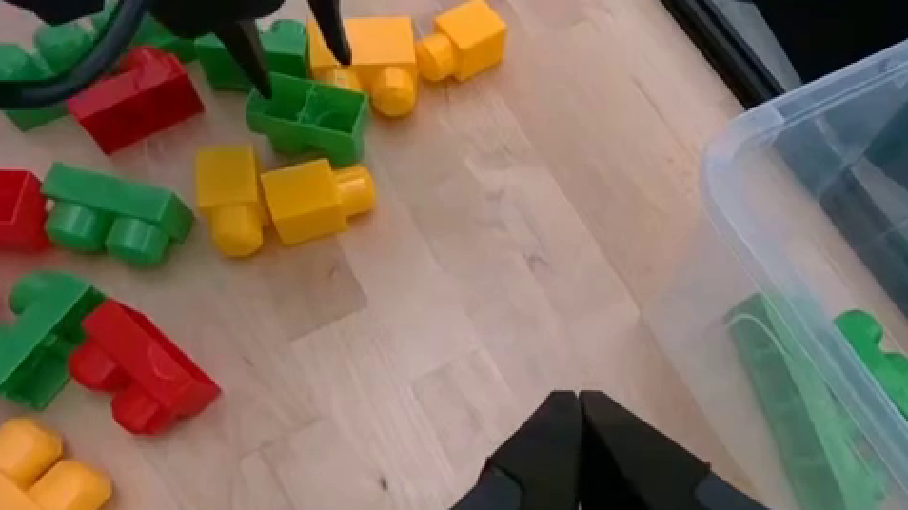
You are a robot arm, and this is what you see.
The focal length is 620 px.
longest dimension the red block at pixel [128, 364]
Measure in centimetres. Around 6.6 cm.
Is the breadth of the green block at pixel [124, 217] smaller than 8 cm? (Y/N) Y.
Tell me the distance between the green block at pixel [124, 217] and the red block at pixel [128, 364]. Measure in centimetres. Around 8.2 cm.
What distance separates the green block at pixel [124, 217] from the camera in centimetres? Around 31.9 cm.
